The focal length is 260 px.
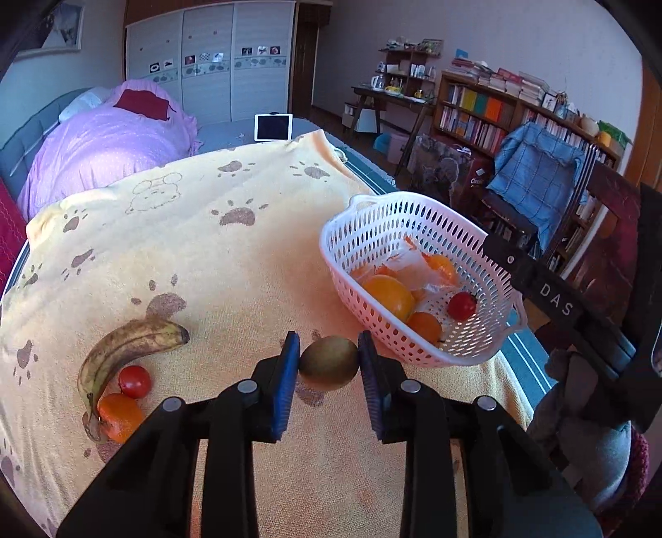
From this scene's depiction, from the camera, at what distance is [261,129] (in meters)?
1.281

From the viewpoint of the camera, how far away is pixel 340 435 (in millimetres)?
157

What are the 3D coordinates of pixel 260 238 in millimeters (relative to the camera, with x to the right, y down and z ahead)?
(-77, -39, 279)

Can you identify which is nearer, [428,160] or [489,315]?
[489,315]

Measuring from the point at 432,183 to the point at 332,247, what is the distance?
1.886 m

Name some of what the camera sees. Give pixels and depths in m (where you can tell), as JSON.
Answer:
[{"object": "banana", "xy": [124, 351], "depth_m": 0.150}, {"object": "kiwi", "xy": [329, 363], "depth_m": 0.104}, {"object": "cherry tomato", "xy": [462, 306], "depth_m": 0.223}, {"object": "white basket", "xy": [417, 289]}, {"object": "tangerine", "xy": [120, 416]}]

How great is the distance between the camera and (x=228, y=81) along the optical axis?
8.277ft

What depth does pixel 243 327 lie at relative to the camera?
20.9 cm

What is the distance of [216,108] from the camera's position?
271.5cm

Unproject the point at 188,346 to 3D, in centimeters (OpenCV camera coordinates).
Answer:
(-12.0, 6.2, 18.8)

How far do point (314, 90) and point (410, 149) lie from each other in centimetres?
372.4

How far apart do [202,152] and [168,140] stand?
47.4cm

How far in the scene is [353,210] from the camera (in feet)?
0.726

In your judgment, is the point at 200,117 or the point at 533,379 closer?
the point at 533,379

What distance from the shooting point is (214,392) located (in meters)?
0.166

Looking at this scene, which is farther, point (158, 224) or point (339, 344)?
point (158, 224)

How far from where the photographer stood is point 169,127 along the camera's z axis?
41.13 inches

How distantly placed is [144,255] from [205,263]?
0.084m
